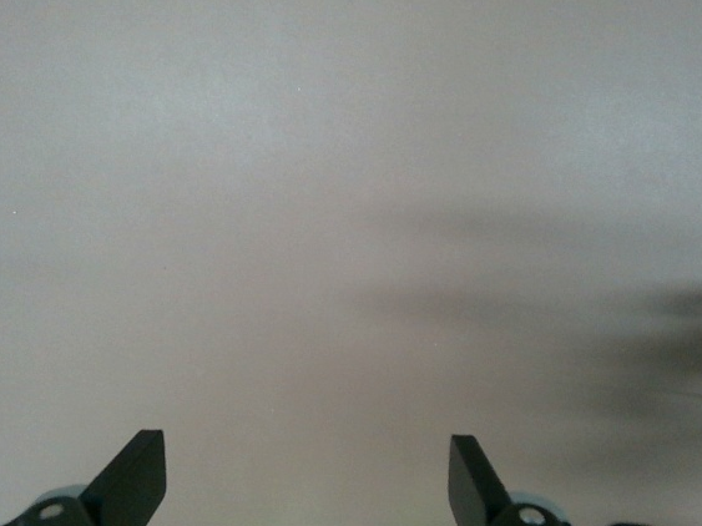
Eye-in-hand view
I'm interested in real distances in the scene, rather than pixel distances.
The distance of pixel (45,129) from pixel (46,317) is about 0.241 metres.
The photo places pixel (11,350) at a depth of 0.633 metres.
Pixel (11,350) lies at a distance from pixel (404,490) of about 0.570 metres.
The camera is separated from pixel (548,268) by 0.590 metres.
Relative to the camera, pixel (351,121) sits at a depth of 0.560 metres.
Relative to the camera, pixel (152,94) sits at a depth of 0.560 metres.
